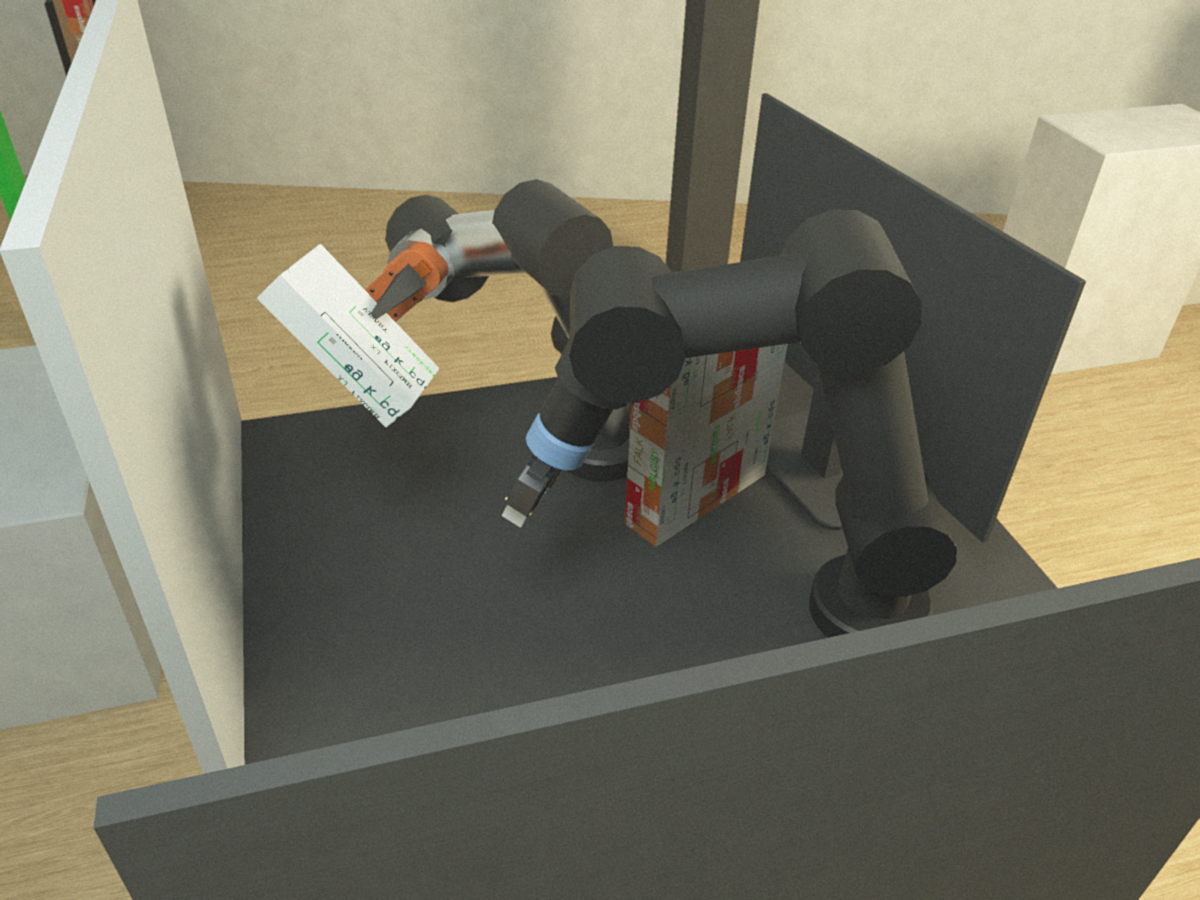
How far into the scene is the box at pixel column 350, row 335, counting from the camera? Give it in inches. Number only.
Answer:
38.3
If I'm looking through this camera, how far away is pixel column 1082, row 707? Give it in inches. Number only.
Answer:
31.2
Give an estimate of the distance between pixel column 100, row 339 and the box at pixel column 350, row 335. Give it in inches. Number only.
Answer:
13.1
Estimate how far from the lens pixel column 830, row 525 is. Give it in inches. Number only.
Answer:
48.3
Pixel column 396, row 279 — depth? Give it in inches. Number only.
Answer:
41.0
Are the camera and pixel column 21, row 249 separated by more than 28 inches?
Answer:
no
